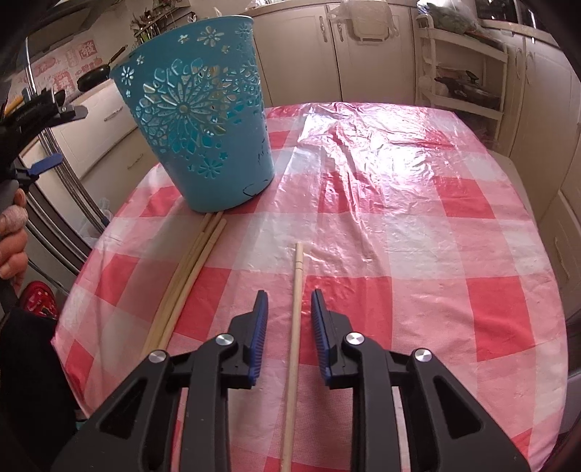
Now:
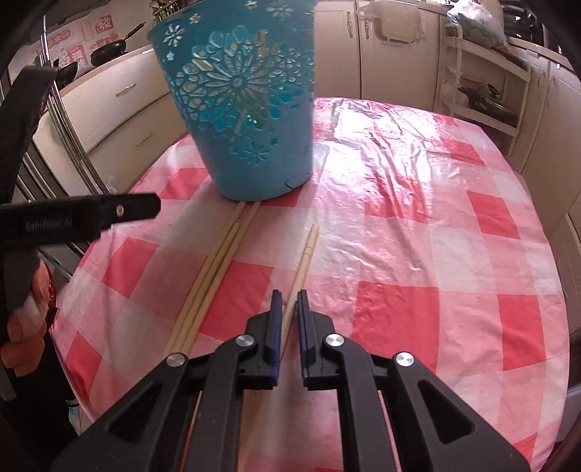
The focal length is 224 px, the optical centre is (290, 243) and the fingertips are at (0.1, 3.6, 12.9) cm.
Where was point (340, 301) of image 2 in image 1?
[288, 295]
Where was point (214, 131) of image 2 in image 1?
[172, 153]
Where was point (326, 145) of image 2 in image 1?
[290, 151]
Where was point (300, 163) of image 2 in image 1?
[255, 172]
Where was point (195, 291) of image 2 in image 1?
[167, 295]
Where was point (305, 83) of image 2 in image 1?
[245, 98]
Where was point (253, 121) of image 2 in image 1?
[202, 140]
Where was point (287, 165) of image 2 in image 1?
[241, 175]
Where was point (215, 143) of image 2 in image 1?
[176, 164]
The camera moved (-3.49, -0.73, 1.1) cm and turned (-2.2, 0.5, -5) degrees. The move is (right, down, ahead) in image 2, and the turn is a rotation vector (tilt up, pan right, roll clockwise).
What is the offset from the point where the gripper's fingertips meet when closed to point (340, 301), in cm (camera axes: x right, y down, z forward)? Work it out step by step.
Match in image 1: (288, 295)
Lens distortion: small
With the camera's turn undone = (288, 295) rotated by (2.2, -0.5, 5) degrees = (282, 286)
Disparity in x = 282 − 340 = -58 px
Pixels from centre = 282 − 290 = -8 px
Depth = (focal length × move right − pixels from centre × move ahead) ÷ disparity = (224 × (-3.49) − (-8) × 1.1) ÷ (-58) = (-781.76 − (-8.8)) ÷ (-58) = -772.96 ÷ (-58) = 13.3 cm
Right of the camera ≈ 3.1 cm
Down from the camera ≈ 3.6 cm
Offset = (right, down, depth) − fingertips = (3.1, 3.6, 13.3) − (0.1, 3.6, 12.9) = (3.0, 0.0, 0.4) cm
Between the fingers? maybe
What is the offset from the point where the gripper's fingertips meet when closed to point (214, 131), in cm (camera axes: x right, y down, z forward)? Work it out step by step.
Match in image 1: (172, 153)
Lens distortion: too large to triangulate
Estimated depth ≈ 13.3 cm
Right of the camera ≈ -5.2 cm
Down from the camera ≈ -7.7 cm
Offset = (right, down, depth) − fingertips = (-5.2, -7.7, 13.3) − (0.1, 3.6, 12.9) = (-5.3, -11.3, 0.4) cm
Between the fingers? no
